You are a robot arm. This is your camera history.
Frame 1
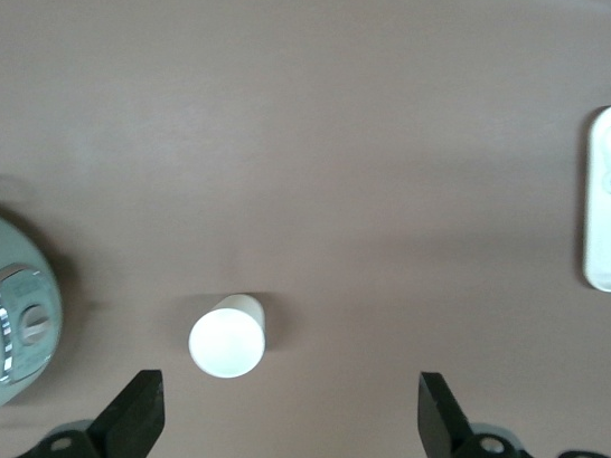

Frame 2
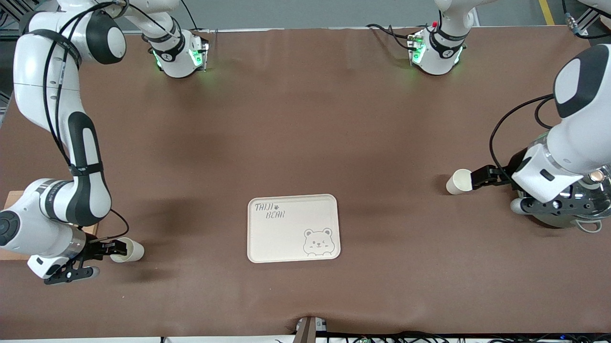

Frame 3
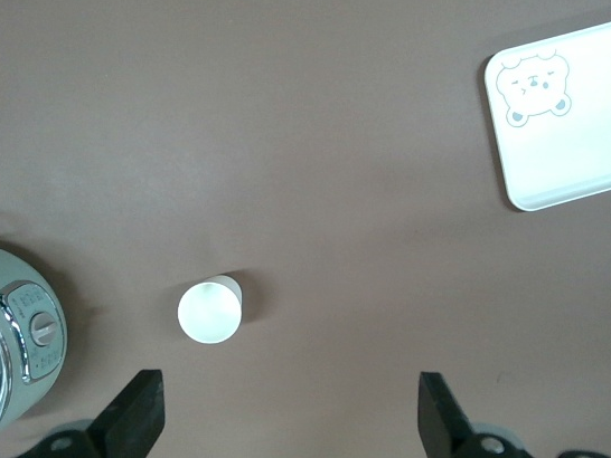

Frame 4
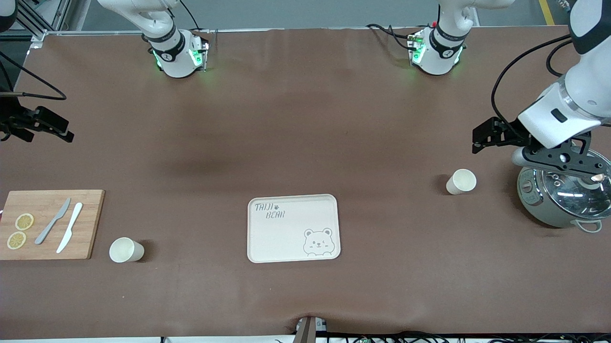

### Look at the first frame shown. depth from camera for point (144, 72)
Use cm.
49.1

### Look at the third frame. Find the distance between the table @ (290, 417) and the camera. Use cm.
63.6

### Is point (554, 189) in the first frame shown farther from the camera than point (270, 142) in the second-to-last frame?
no

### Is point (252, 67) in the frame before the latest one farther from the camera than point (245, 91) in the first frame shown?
yes

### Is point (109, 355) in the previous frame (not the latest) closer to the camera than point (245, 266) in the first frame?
no

